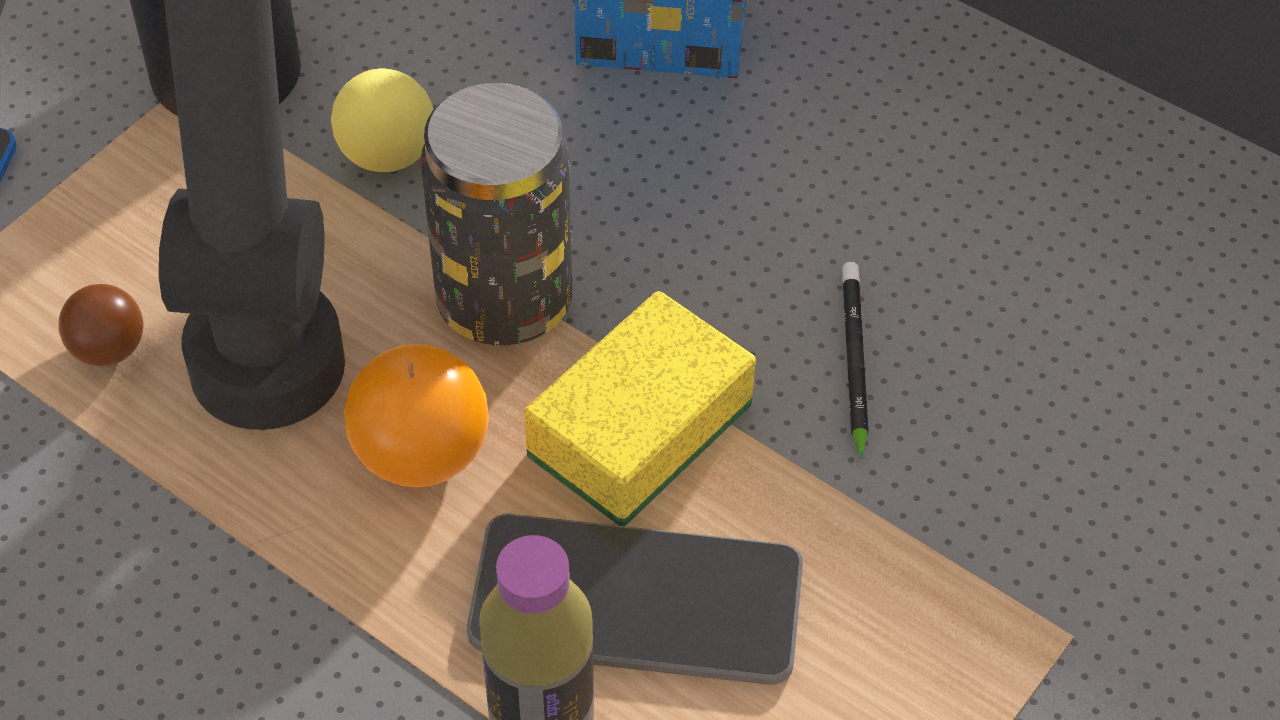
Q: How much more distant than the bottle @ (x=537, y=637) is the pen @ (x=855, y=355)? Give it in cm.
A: 22.6
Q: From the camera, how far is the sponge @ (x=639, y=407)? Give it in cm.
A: 106.4
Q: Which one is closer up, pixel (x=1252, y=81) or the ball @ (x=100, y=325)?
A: ball @ (x=100, y=325)
